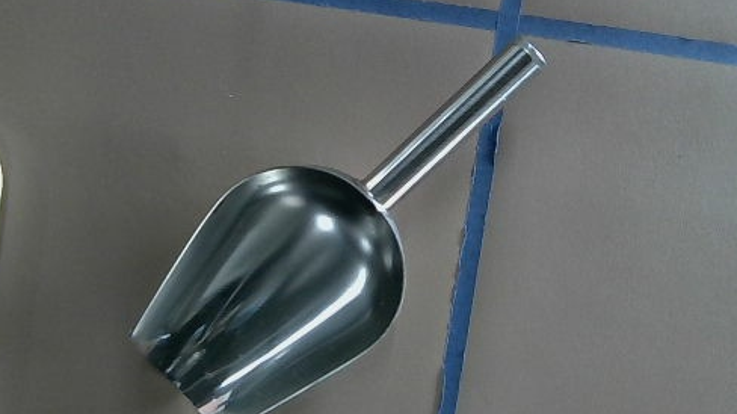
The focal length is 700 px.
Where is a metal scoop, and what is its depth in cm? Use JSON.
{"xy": [280, 299], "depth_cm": 33.3}
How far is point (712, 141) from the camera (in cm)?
35.4
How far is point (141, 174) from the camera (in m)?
0.36
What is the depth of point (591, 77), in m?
0.35
